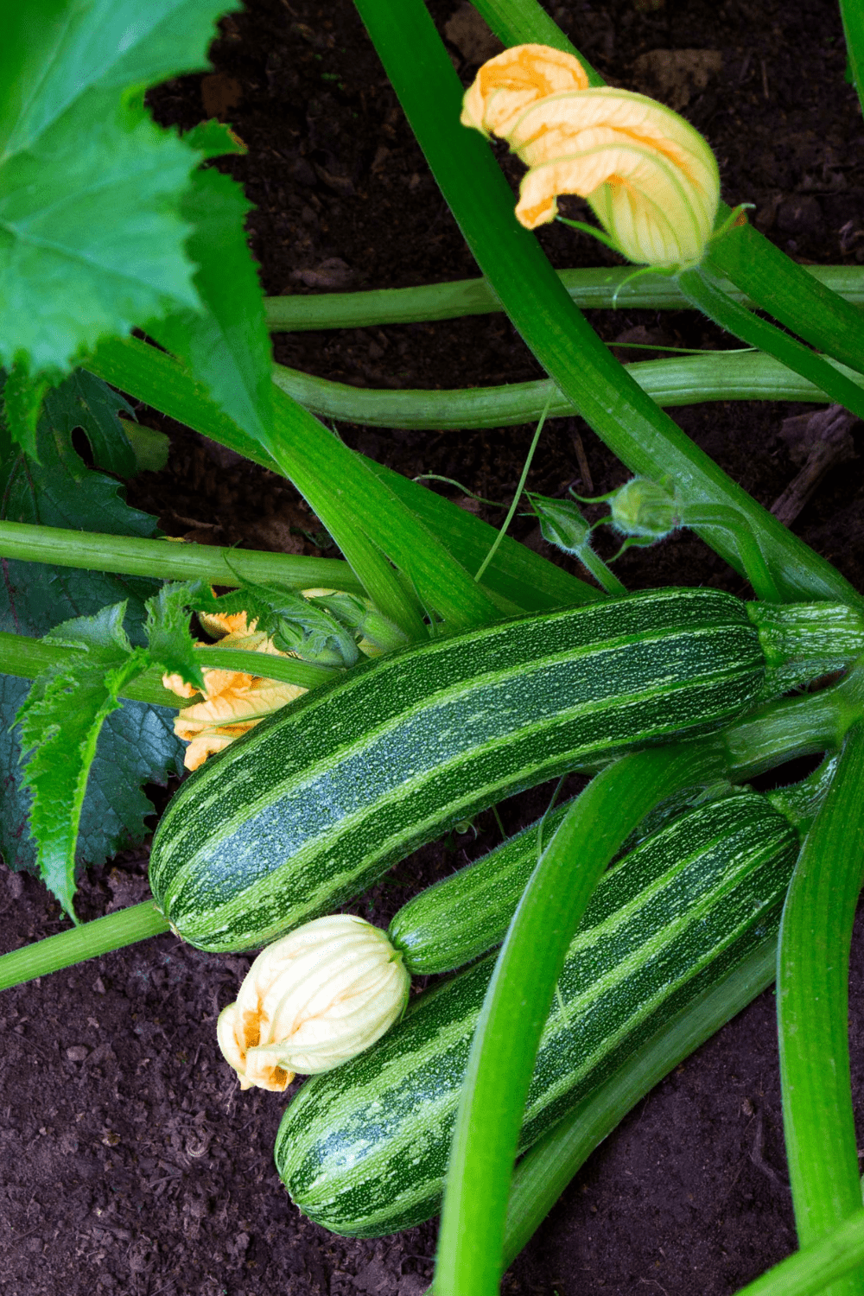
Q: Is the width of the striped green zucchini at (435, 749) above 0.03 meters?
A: yep
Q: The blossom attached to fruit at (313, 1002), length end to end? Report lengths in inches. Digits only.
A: 2.3
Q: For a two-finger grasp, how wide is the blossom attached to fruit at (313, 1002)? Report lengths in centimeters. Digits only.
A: 4.1
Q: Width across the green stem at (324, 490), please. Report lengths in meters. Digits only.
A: 0.020
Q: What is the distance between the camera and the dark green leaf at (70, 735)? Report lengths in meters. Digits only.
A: 0.463
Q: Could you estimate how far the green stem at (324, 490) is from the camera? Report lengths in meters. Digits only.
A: 0.517
